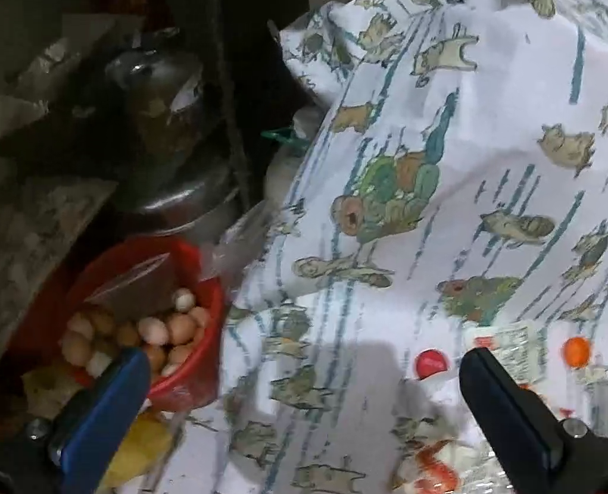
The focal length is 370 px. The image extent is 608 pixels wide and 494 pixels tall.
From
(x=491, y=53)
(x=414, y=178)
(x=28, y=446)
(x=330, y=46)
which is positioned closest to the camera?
(x=28, y=446)

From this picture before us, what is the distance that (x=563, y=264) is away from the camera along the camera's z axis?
0.23 m

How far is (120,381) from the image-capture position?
0.09 metres

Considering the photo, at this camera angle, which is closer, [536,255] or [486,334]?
[536,255]

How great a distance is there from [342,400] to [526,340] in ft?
0.62

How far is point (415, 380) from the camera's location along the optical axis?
288mm

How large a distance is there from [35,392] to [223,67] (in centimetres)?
48.9

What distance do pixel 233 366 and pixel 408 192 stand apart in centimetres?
25.6

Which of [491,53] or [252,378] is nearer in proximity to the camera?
[491,53]

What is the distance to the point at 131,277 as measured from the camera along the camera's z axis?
0.40 m

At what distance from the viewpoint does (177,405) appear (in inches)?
19.77

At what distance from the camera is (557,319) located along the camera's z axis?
0.955 feet

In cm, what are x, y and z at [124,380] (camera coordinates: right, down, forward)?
(-5.0, 3.7, 8.8)

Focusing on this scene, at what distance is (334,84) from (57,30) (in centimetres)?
57.8

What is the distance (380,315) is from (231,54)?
13.08 inches

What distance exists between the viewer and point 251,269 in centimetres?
30.4

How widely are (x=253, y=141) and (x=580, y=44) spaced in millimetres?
421

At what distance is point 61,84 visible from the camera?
0.34m

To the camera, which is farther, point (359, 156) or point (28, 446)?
point (359, 156)

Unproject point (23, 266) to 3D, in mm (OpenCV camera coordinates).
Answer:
(-363, 26, 371)

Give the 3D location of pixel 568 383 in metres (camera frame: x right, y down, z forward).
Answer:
(0.255, 0.133, 0.267)

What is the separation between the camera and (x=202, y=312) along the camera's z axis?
0.54 metres

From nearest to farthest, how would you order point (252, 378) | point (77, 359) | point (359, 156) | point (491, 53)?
point (491, 53)
point (359, 156)
point (252, 378)
point (77, 359)
